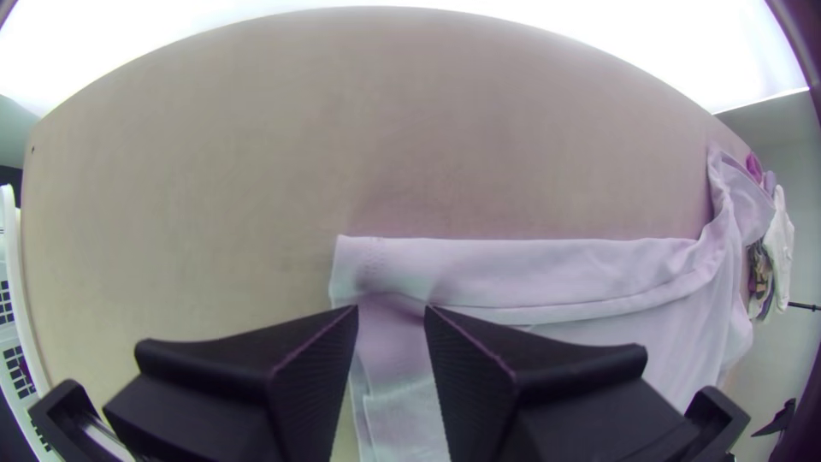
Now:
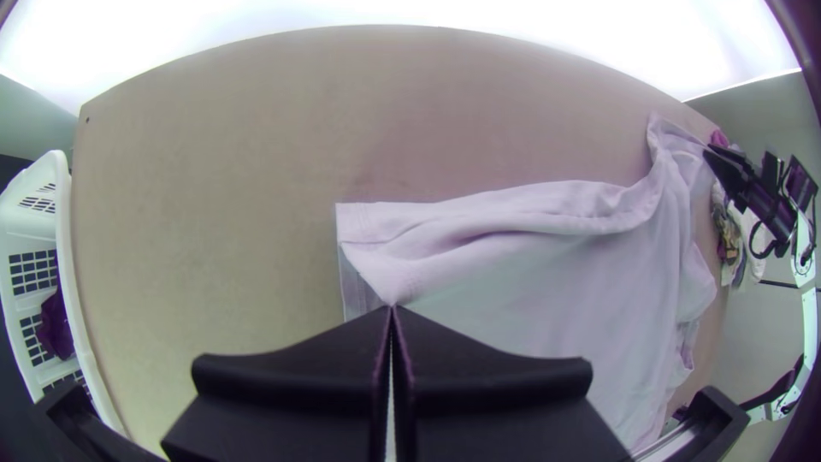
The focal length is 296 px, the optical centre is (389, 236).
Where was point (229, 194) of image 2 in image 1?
[176, 280]
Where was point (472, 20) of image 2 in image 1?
[532, 13]
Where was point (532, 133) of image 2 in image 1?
[613, 180]
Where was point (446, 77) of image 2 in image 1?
[508, 92]
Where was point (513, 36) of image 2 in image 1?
[582, 40]
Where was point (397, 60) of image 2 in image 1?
[434, 61]
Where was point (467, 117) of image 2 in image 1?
[539, 158]
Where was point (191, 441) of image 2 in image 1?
on the gripper
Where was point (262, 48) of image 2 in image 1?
[223, 43]
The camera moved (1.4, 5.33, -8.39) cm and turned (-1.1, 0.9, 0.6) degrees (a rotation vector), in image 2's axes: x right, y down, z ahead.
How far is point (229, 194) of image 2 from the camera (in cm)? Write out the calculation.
In image 1: (176, 280)
Lens distortion: too large to triangulate
Depth by eye ≈ 20.2 cm
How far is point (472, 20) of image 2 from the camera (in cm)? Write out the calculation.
In image 1: (532, 13)
Lens distortion: too large to triangulate
Depth by eye ≈ 22.7 cm
